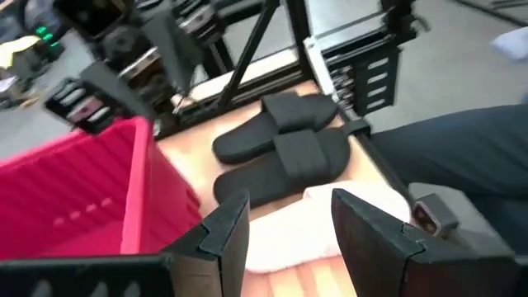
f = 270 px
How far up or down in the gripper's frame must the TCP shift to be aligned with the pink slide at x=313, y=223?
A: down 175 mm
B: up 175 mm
A
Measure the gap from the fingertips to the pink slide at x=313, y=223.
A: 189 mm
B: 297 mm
B
